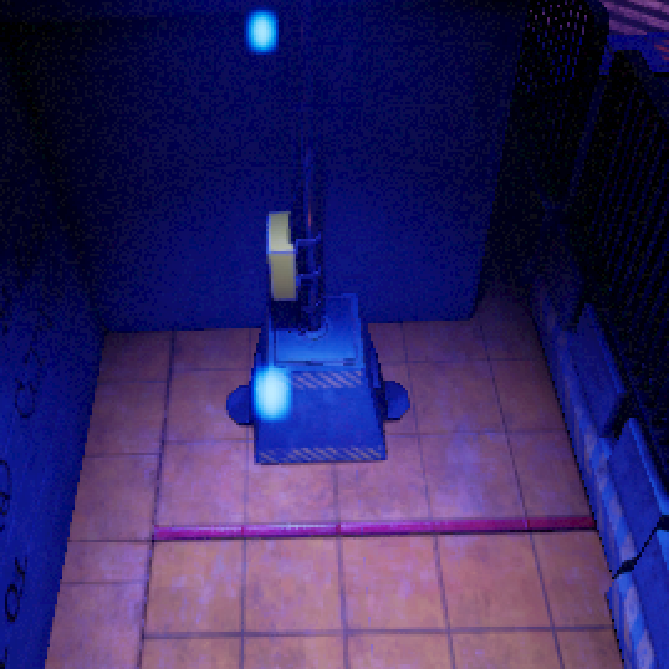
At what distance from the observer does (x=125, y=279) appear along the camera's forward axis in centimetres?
682

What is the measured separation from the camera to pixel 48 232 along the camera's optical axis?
572 centimetres

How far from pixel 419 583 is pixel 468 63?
12.0 ft

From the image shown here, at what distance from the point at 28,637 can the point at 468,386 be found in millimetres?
3846

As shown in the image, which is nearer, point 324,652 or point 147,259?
point 324,652

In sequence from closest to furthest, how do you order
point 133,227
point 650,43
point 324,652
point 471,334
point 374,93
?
point 374,93 → point 324,652 → point 133,227 → point 471,334 → point 650,43

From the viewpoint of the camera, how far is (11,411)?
16.6ft

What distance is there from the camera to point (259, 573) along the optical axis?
6.17 m

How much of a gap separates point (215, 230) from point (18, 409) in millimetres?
2095

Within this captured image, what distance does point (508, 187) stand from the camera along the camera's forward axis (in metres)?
7.93

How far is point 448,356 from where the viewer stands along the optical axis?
287 inches

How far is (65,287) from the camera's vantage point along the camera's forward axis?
616 centimetres

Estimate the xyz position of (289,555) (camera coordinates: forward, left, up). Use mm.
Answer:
(6246, 361, -1563)

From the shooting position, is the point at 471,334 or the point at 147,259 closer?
the point at 147,259

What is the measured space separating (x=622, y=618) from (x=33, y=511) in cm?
395

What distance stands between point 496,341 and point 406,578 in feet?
7.40

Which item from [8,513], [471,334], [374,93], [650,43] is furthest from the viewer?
[650,43]

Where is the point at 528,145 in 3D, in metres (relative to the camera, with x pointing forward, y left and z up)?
(7.39, -1.79, 1.79)

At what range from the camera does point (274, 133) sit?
5.61 meters

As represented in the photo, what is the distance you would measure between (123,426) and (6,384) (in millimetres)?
1962

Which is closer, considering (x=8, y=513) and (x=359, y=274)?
(x=8, y=513)

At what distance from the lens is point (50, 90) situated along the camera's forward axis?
5177 millimetres

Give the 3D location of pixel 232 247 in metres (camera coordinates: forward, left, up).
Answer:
(6.57, 0.86, 0.75)
